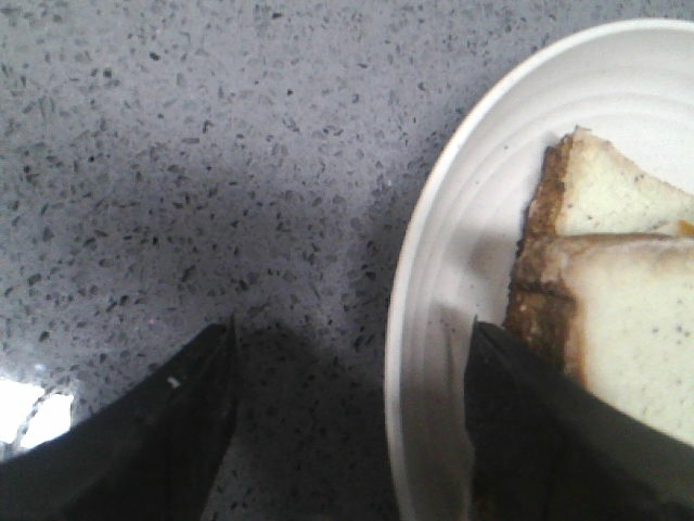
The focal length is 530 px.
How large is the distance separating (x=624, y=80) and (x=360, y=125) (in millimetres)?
81

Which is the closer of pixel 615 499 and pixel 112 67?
pixel 615 499

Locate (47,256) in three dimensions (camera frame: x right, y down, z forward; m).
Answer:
(-0.065, 0.004, 0.117)

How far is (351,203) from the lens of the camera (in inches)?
5.53

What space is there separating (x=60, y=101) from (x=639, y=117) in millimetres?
162

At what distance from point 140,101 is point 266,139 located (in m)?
0.031

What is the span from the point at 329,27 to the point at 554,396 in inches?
4.34

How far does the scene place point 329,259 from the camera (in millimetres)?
136

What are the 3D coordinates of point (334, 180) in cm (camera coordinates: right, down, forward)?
(-0.4, -1.5, 14.0)

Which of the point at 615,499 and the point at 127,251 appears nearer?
the point at 615,499

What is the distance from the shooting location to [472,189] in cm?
14.3

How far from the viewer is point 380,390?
13.5 centimetres

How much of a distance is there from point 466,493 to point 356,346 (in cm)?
4.5

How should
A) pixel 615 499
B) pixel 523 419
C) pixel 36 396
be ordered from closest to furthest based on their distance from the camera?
pixel 615 499 → pixel 523 419 → pixel 36 396

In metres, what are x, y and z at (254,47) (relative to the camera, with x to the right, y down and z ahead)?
(-0.024, -0.049, 0.139)

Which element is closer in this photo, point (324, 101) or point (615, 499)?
point (615, 499)

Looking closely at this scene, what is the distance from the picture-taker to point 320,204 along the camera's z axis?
138mm

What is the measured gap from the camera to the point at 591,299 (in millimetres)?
103

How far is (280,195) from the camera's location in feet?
0.442

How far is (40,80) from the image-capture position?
122 millimetres

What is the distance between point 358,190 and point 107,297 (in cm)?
6.6

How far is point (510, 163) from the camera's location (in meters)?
0.150

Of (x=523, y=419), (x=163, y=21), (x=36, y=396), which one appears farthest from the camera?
(x=163, y=21)
